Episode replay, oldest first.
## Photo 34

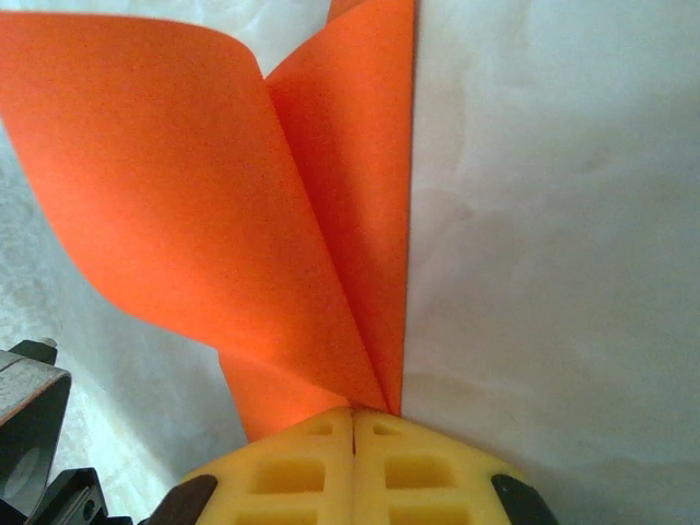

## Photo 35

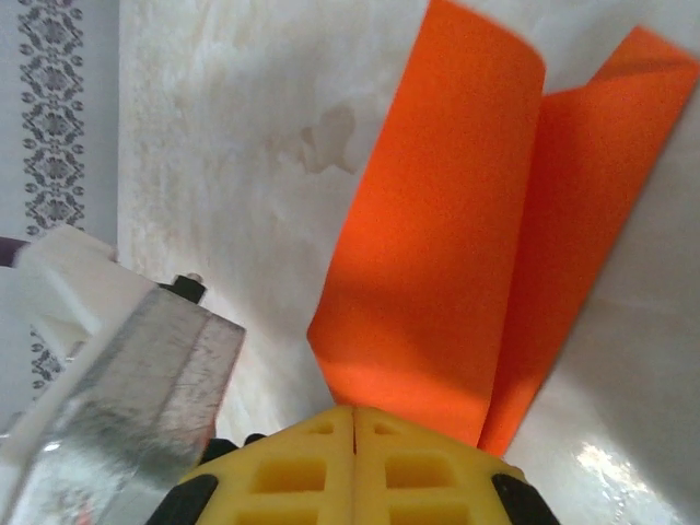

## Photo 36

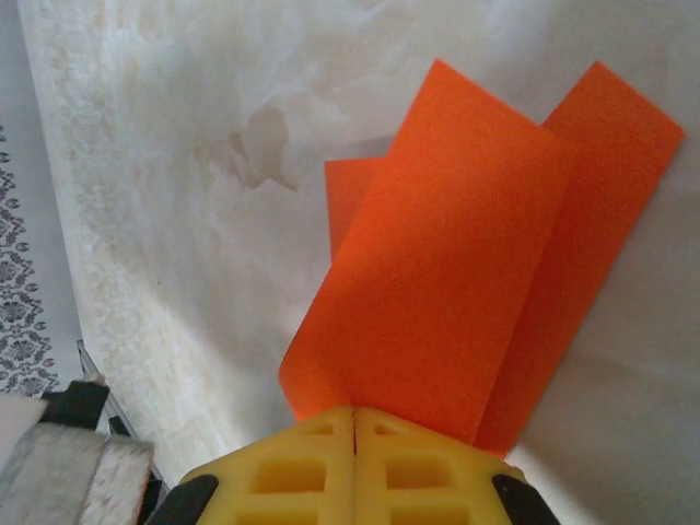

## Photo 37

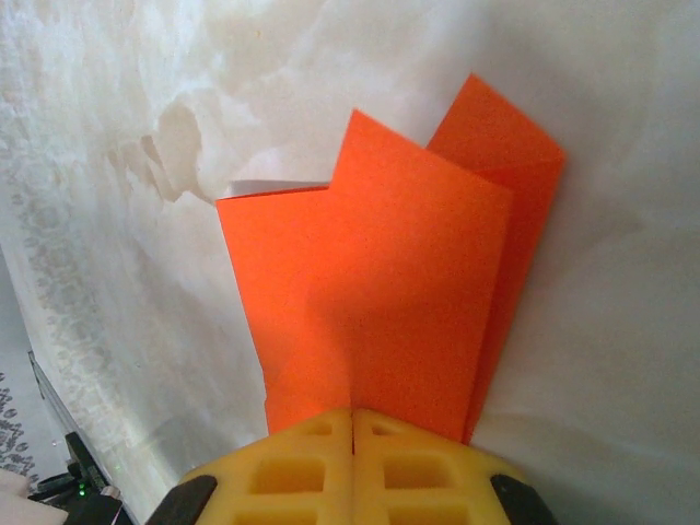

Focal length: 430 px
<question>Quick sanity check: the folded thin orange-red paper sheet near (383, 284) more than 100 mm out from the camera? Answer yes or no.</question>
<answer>no</answer>
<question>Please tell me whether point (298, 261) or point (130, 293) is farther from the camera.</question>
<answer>point (130, 293)</answer>
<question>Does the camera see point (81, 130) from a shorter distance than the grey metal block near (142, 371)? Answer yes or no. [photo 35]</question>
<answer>no</answer>
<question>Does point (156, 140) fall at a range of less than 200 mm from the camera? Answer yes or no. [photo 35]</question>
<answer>no</answer>
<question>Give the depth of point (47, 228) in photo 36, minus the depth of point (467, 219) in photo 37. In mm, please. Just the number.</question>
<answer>537</answer>
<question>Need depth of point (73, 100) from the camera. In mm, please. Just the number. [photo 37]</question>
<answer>175</answer>
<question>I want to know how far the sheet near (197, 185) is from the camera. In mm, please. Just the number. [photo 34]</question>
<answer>63</answer>
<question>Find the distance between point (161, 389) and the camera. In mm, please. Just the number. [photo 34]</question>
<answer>165</answer>
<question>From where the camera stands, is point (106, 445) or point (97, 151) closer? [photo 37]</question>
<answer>point (97, 151)</answer>
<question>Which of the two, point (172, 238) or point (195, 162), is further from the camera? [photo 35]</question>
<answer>point (172, 238)</answer>
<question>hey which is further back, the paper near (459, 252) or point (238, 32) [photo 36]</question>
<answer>point (238, 32)</answer>
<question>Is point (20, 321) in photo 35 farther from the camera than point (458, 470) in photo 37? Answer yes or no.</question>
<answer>yes</answer>
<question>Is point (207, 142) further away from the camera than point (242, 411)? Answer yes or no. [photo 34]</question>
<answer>no</answer>
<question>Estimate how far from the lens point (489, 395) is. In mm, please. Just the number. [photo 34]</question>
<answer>71</answer>
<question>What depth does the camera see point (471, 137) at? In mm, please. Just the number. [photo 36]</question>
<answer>75</answer>
